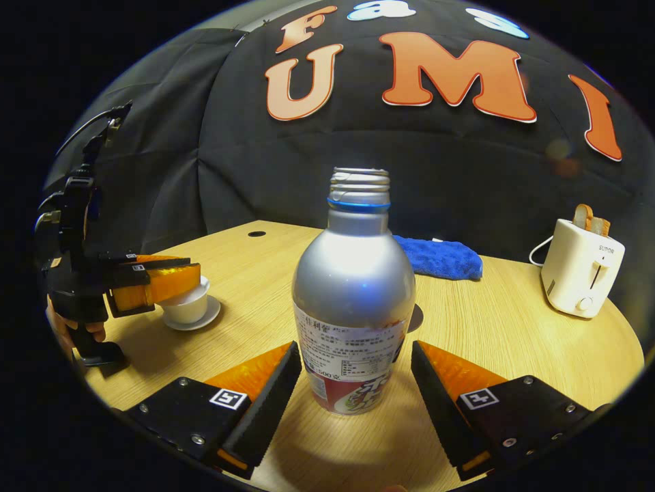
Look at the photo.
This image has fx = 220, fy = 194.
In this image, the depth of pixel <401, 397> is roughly 14 cm.
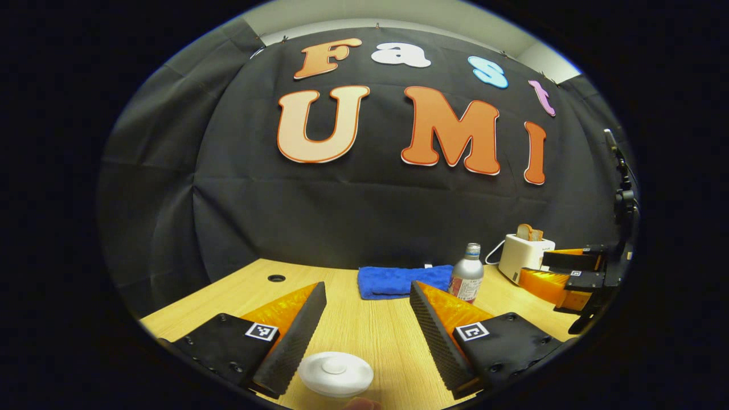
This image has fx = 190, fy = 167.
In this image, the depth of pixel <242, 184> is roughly 54 cm.
